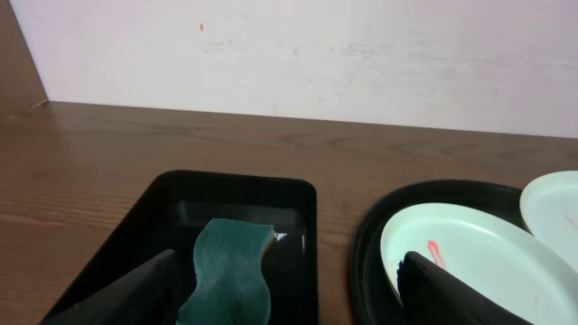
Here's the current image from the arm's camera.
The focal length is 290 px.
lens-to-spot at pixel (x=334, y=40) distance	52.6 centimetres
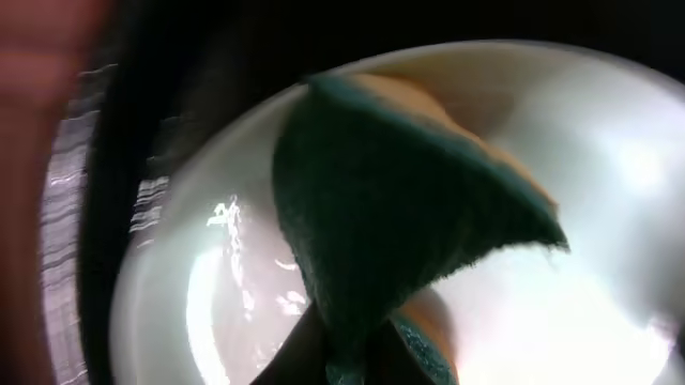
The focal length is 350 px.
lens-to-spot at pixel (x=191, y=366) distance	12.5 centimetres
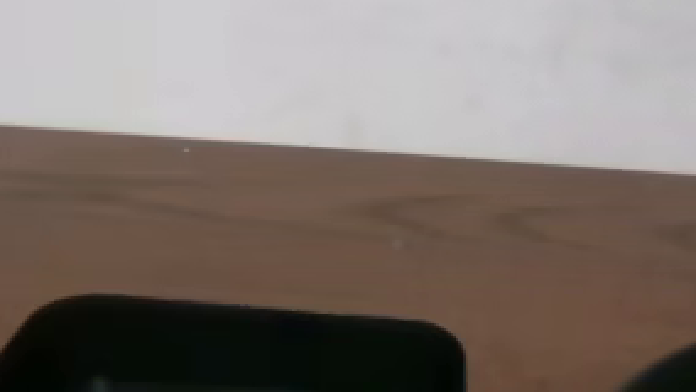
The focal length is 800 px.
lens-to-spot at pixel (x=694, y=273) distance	46.9 centimetres
